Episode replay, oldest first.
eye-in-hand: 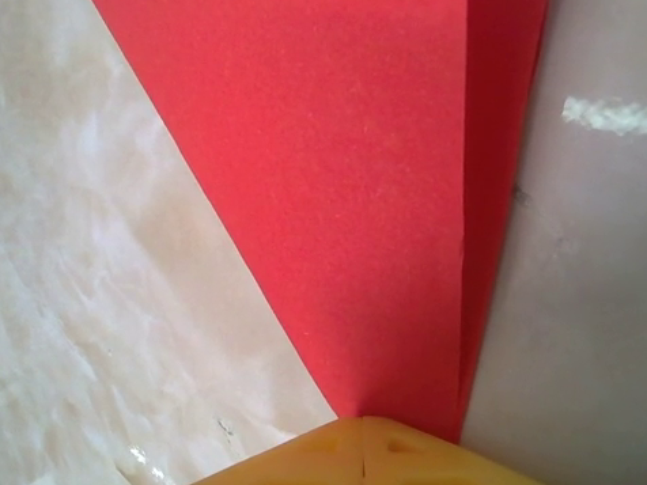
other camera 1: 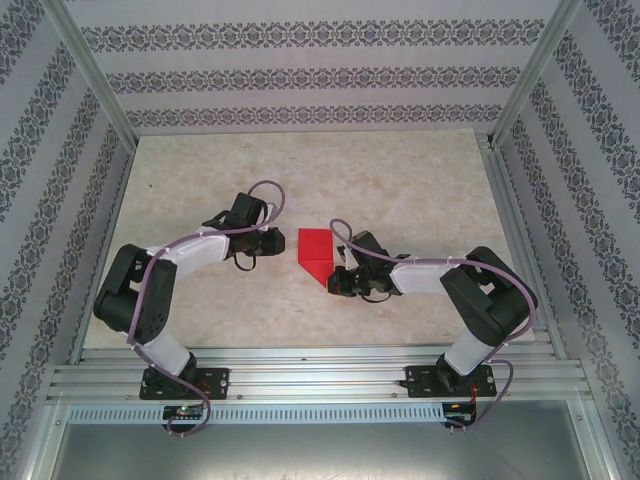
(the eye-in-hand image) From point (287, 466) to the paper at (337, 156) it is 0.04 metres.
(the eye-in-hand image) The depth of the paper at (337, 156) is 0.07 metres.
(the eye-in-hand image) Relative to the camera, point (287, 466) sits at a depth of 0.07 metres.
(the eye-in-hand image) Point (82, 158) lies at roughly 0.14 metres from the camera.
